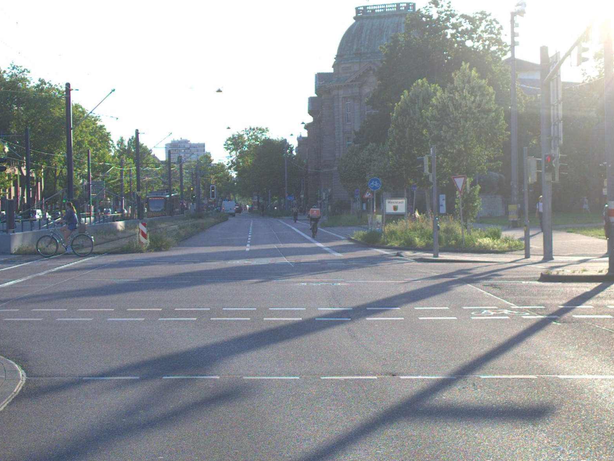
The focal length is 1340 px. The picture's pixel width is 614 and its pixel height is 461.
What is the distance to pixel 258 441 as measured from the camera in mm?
8841

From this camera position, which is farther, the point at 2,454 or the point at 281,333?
the point at 281,333

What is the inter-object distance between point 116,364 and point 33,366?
2.58ft

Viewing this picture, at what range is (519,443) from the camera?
8.76 meters

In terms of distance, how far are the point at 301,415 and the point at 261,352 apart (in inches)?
167

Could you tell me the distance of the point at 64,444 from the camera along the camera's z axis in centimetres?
878

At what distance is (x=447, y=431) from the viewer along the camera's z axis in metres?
9.25

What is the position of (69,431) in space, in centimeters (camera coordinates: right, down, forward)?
(-167, 140, 939)

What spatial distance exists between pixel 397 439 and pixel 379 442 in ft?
0.50

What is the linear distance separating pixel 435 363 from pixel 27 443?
5442 mm

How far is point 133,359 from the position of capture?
1350 cm

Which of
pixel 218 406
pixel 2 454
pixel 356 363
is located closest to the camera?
pixel 2 454

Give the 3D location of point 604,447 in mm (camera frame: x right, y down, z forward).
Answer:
(1910, 1380, 8646)

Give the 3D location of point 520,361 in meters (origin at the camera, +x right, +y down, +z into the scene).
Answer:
(2.12, 1.30, 13.41)

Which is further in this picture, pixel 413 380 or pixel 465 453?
pixel 413 380

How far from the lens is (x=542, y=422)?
31.5 ft

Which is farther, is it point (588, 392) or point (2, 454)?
point (588, 392)

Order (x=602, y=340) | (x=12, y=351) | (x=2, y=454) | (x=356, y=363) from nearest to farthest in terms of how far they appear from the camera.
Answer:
(x=2, y=454) < (x=356, y=363) < (x=12, y=351) < (x=602, y=340)

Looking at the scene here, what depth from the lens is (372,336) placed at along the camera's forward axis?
15.9 m

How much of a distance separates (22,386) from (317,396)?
2527mm

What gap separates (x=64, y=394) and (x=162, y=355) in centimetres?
289

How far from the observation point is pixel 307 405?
1048cm

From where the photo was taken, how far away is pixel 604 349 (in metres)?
14.5
